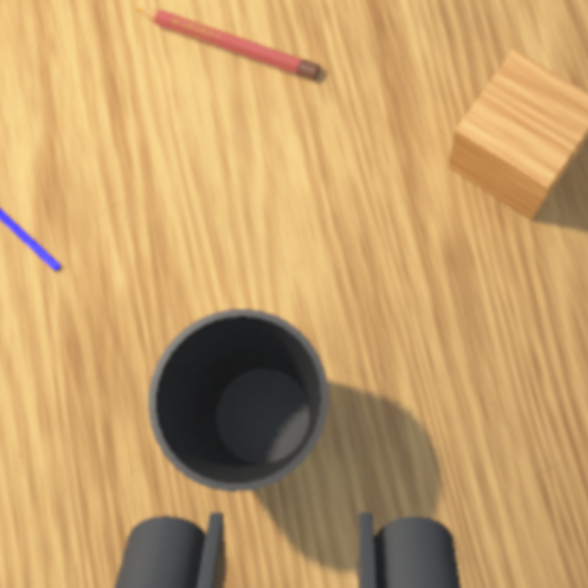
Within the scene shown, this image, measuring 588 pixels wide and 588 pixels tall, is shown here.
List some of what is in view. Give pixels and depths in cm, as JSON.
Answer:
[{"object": "cup", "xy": [237, 399], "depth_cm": 46.2}, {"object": "pencil", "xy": [233, 43], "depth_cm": 49.9}, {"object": "cube", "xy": [523, 133], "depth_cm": 42.7}, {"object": "hex key", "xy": [5, 220], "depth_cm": 49.4}]

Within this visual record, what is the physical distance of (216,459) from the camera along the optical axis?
422 millimetres

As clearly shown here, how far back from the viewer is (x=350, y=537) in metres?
0.446

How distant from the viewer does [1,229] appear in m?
0.498

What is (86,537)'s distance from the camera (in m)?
0.458

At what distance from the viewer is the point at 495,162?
1.427ft

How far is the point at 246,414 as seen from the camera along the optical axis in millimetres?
460

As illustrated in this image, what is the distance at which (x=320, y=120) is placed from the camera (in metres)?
0.495

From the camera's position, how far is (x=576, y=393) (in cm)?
45.0
